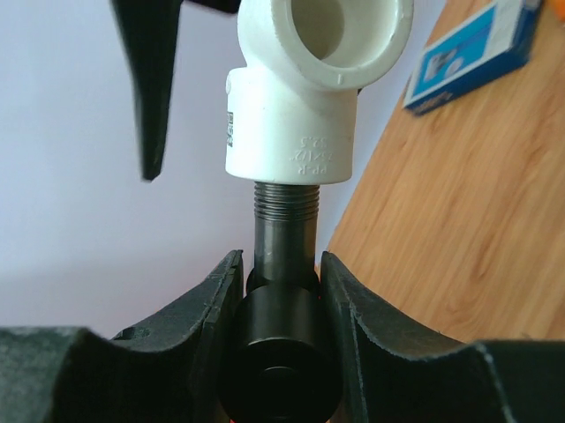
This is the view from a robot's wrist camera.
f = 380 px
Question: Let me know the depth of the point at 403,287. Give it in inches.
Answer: Approximately 18.6 inches.

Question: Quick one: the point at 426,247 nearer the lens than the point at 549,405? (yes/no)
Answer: No.

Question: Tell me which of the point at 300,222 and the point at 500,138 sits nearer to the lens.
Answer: The point at 300,222.

